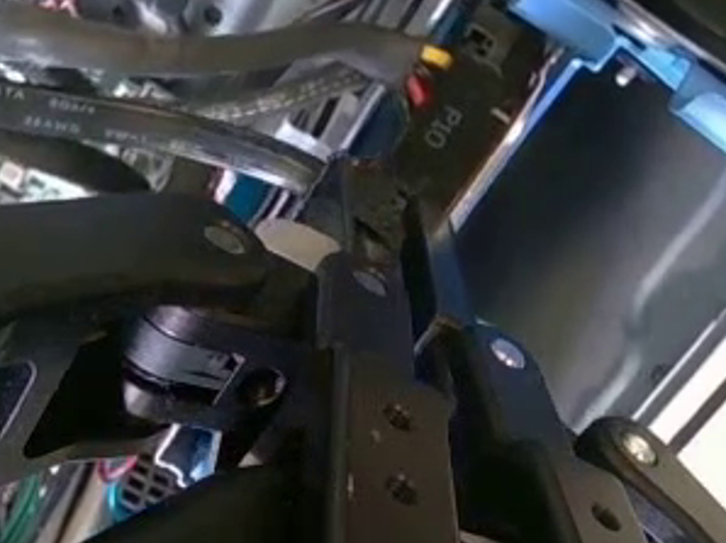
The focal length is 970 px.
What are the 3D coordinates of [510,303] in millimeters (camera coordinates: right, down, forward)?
(37, 8, 246)

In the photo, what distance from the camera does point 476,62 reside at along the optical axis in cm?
14.9

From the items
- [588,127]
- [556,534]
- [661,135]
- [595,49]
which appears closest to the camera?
[556,534]

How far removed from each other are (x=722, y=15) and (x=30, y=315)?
0.11 metres

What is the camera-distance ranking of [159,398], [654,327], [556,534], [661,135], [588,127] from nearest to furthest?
[556,534], [159,398], [654,327], [661,135], [588,127]

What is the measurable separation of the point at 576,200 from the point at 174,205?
0.507 ft

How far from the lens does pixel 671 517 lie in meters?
0.10

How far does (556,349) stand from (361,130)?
79 millimetres

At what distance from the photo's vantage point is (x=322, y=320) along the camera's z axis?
10.7cm

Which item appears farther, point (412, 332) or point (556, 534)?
point (412, 332)

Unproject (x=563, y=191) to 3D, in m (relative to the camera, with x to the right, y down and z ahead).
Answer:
(0.052, -0.021, 0.251)

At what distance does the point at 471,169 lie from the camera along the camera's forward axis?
15.5 cm

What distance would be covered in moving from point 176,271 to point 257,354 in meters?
0.01

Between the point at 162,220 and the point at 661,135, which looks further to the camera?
the point at 661,135

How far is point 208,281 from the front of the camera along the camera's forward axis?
0.331ft

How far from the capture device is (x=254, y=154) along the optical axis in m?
0.16

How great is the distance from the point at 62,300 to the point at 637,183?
16.4 cm

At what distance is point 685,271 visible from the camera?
0.19 meters

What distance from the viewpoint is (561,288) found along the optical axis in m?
0.23

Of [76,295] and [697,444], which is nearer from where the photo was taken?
[76,295]

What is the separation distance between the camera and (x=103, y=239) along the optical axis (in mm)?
97

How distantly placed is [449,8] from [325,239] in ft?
0.15

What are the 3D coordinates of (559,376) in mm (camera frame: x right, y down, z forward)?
(42, 23, 209)
